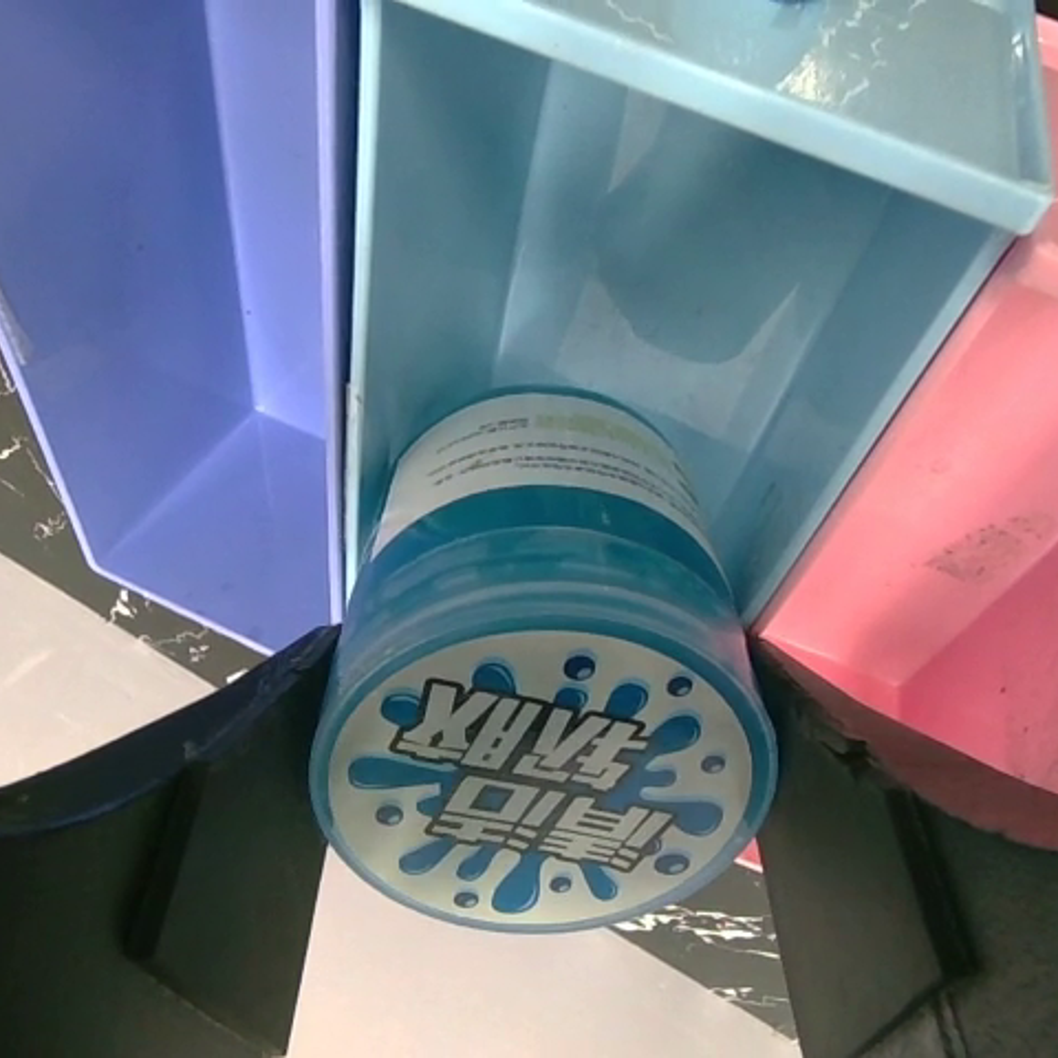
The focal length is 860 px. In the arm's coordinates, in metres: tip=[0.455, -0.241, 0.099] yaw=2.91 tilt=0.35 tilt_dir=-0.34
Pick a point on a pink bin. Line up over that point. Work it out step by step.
Pink bin: pixel (1030, 578)
Spot straight below the gripper: (549, 648)
Gap right in the image ≈ 0.092 m
Gap up in the image ≈ -0.032 m (measured parallel to the ground, though from here the point appears above the landing spot)
Image right, in the arm's axes = (cos(yaw), sin(yaw)) = (cos(2.91), sin(2.91)) = (-0.973, 0.230)
Image up, in the arm's axes = (-sin(yaw), cos(yaw)) = (-0.230, -0.973)
Move = gap right * image right + gap up * image up = 0.092 * (-0.973, 0.230) + (-0.032) * (-0.230, -0.973) = (-0.082, 0.052) m
Target = tip + move = (0.455, -0.241) + (-0.082, 0.052) = (0.373, -0.189) m
Length of the move = sqrt((-0.082)^2 + 0.052^2) = 0.097 m
Already lined up (within 0.02 m)? 0.097 >= 0.02, so no
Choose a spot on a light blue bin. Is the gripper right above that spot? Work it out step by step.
Light blue bin: pixel (173, 441)
Spot straight below the gripper: (549, 648)
Gap right in the image ≈ -0.118 m
Gap up in the image ≈ -0.022 m (measured parallel to the ground, though from here the point appears above the landing spot)
Image right, in the arm's axes = (cos(yaw), sin(yaw)) = (cos(2.91), sin(2.91)) = (-0.973, 0.230)
Image up, in the arm's axes = (-sin(yaw), cos(yaw)) = (-0.230, -0.973)
Move = gap right * image right + gap up * image up = -0.118 * (-0.973, 0.230) + (-0.022) * (-0.230, -0.973) = (0.120, -0.006) m
Target = tip + move = (0.455, -0.241) + (0.120, -0.006) = (0.575, -0.247) m
Length of the move = sqrt(0.120^2 + (-0.006)^2) = 0.120 m
Lined up (within 0.02 m)? 0.120 >= 0.02, so no
